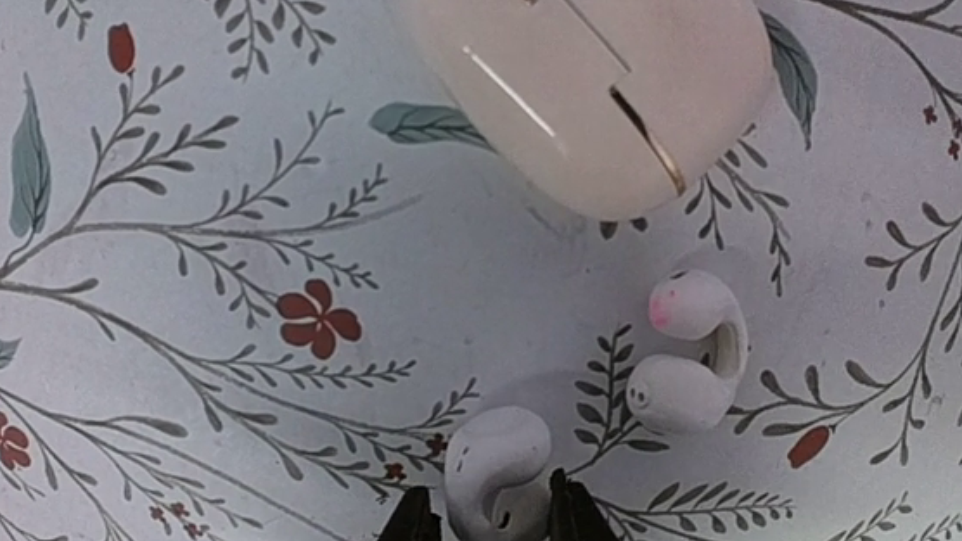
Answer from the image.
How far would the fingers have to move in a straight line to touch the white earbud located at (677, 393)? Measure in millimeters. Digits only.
37

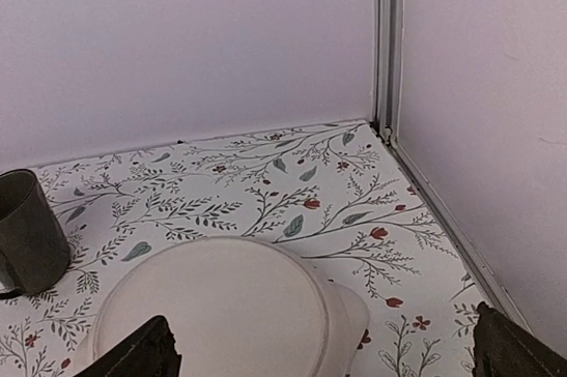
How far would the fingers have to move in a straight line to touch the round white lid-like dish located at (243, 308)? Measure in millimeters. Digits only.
136

